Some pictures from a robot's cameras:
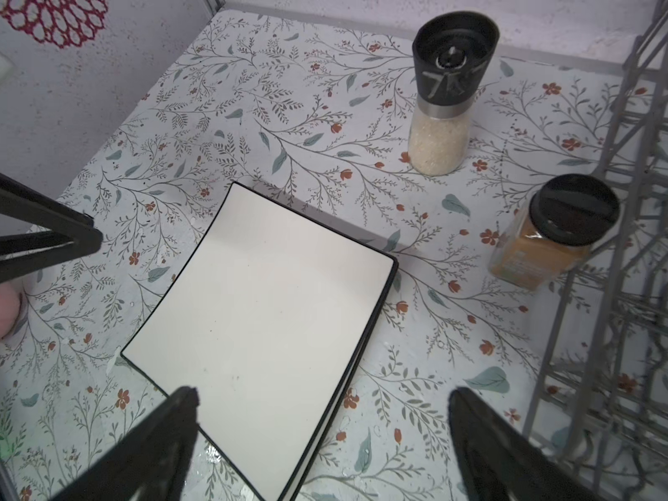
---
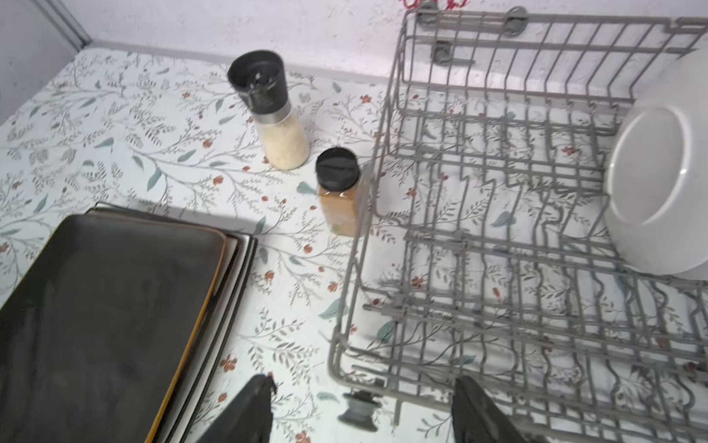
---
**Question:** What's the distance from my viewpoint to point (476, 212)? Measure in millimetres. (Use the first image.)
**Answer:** Roughly 300 millimetres from the viewpoint.

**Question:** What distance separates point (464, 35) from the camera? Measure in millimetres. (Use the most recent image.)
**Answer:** Point (464, 35) sits about 427 millimetres away.

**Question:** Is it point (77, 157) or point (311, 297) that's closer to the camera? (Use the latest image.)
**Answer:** The nearer one is point (311, 297).

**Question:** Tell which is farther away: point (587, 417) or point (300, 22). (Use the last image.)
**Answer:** That's point (300, 22).

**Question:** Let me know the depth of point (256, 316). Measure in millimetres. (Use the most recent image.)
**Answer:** Somewhere near 325 millimetres.

